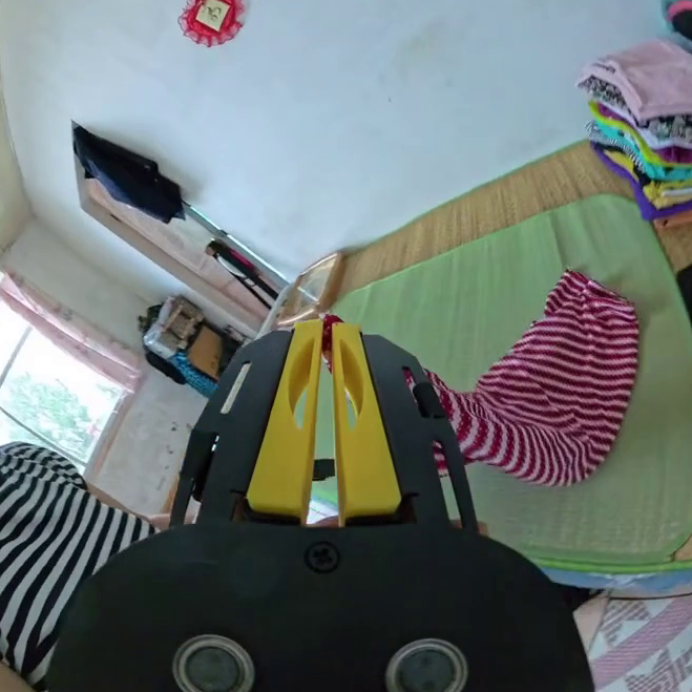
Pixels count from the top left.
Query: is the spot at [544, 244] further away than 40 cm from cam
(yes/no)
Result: yes
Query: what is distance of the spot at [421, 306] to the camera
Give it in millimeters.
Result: 917 mm
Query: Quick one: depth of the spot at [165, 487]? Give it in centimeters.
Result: 306 cm
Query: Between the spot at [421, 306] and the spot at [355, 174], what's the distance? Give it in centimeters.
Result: 63 cm
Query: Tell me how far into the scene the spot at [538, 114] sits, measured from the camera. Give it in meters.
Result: 0.65 m
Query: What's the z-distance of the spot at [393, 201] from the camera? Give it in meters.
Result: 1.16 m
